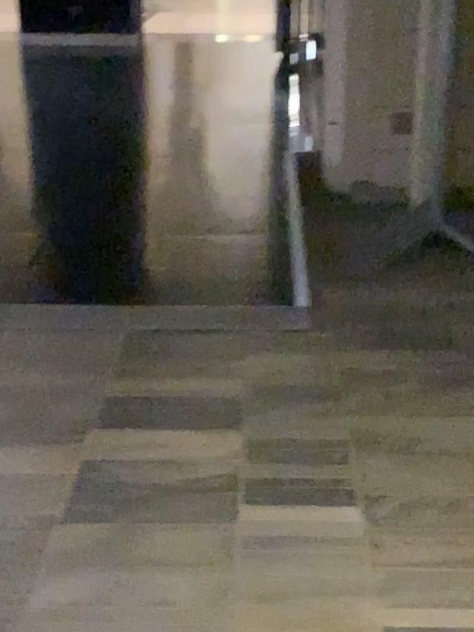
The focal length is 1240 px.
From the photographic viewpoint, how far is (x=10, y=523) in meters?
3.00

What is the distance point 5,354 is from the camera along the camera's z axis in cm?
425

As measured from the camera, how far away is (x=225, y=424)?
3621 millimetres

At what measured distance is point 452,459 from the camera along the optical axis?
3377 mm

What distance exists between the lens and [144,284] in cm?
497

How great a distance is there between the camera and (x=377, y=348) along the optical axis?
4.31 meters

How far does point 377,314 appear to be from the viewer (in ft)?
15.4

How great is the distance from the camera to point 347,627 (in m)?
2.55

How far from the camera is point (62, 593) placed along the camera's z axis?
268 cm
